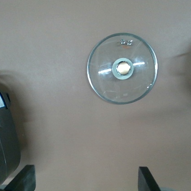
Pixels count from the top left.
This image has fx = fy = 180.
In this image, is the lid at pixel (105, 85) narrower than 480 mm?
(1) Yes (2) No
(1) Yes
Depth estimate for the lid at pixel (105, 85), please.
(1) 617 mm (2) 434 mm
(1) 617 mm
